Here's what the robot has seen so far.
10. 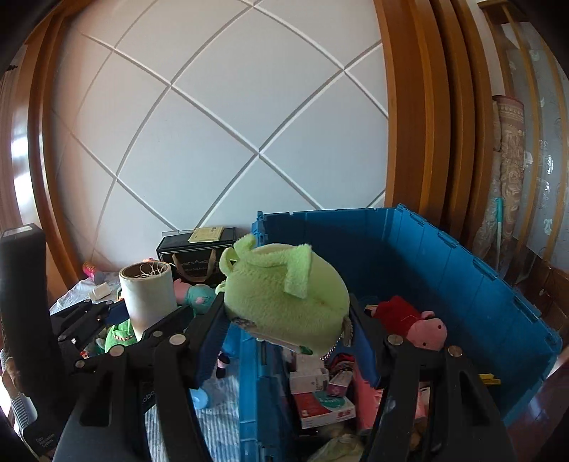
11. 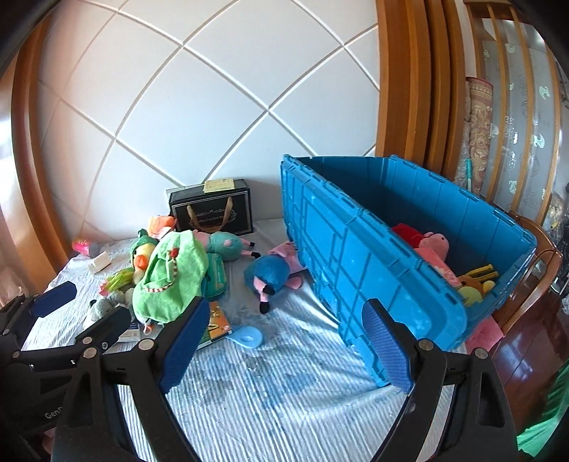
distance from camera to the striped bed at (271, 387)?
Its depth is about 35.6 centimeters.

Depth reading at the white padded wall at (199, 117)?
Close to 64.2 centimeters.

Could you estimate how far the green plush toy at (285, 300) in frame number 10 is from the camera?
About 9.4 centimeters from the camera.

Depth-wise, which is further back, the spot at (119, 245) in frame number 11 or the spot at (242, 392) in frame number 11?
The spot at (119, 245) in frame number 11 is farther.

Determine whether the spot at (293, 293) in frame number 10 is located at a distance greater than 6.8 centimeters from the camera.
yes

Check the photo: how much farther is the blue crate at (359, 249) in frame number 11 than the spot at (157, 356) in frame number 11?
20.9 centimeters, approximately.

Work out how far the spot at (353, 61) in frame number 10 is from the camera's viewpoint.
It's 51.3 centimeters away.

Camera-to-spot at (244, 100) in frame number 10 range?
About 58.6 centimeters.

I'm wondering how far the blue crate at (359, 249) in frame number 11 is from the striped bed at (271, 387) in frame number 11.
Roughly 31.4 centimeters.

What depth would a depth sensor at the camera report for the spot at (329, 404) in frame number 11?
That's 32.1 centimeters.

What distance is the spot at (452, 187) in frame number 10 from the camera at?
The depth is 59.3 centimeters.

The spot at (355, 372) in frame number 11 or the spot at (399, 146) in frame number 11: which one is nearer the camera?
The nearer one is the spot at (355, 372) in frame number 11.

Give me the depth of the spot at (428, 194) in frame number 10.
Maybe 58.8 centimeters.

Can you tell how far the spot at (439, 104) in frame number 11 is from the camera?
About 59.7 centimeters.

